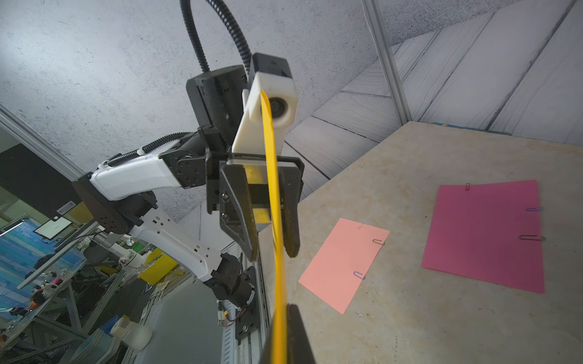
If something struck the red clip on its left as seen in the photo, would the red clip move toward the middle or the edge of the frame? the edge
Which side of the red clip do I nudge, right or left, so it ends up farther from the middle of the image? left
